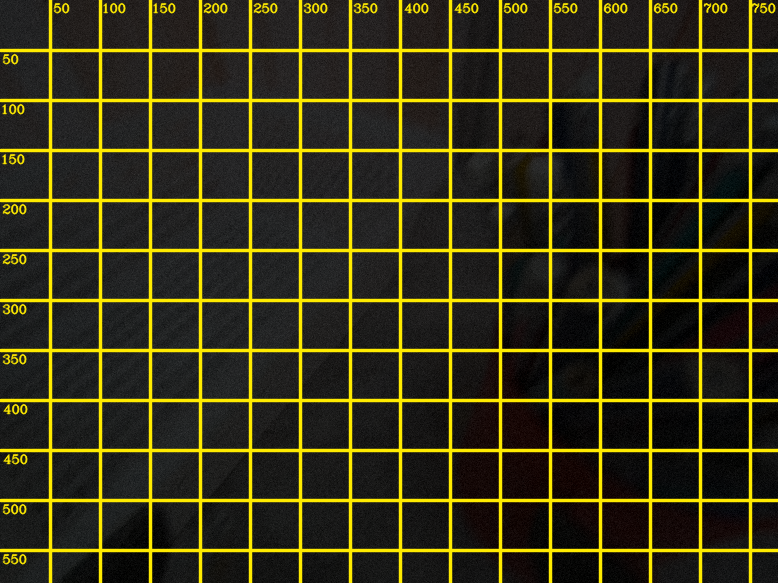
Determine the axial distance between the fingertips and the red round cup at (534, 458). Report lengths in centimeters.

2.7 centimeters.

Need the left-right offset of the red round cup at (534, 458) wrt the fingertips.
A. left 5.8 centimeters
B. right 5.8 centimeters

B

